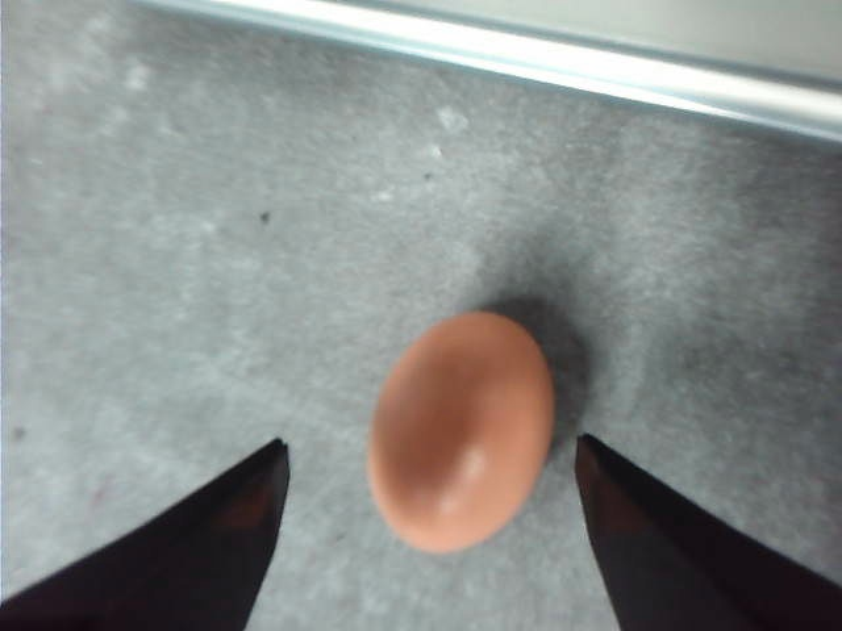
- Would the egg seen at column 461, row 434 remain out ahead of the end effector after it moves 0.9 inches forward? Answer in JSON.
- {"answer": false}
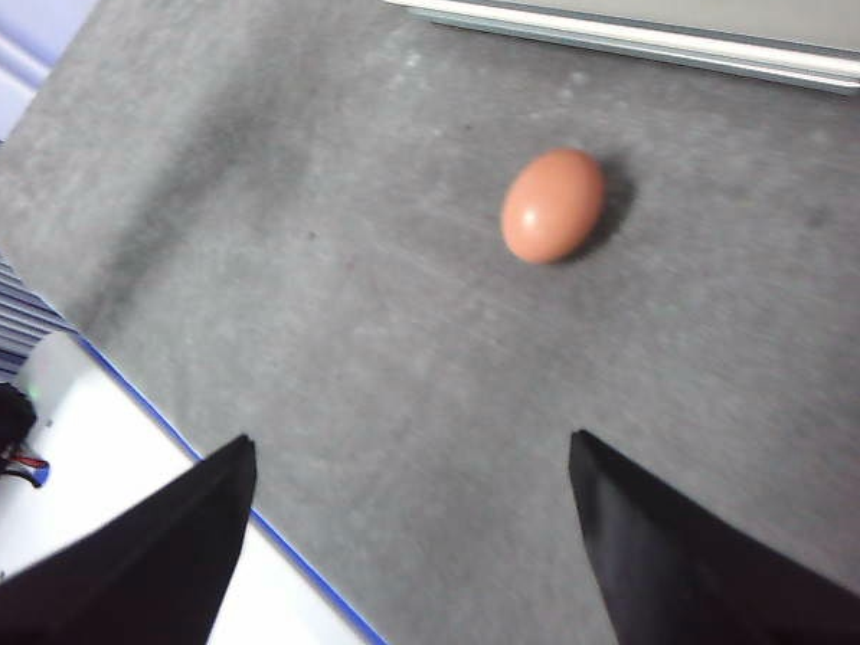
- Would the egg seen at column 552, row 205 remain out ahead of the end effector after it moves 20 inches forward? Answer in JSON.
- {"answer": false}
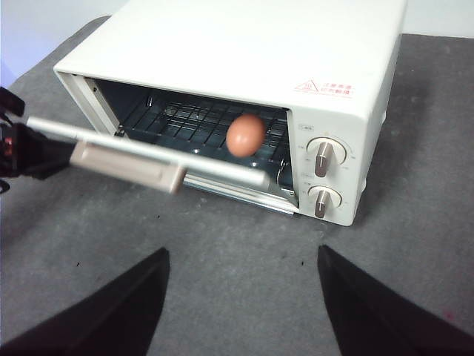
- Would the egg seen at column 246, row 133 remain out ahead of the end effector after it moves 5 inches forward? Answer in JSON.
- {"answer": true}
